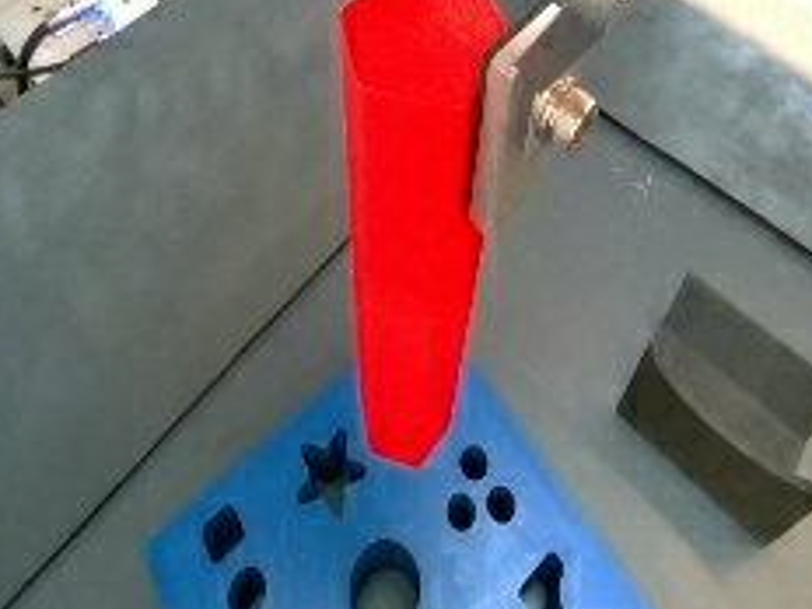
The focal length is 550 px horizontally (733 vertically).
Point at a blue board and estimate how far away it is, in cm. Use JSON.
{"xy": [498, 579], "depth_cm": 32.9}
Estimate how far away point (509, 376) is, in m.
0.45
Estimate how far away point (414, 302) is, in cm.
16.3
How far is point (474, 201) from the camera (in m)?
0.14
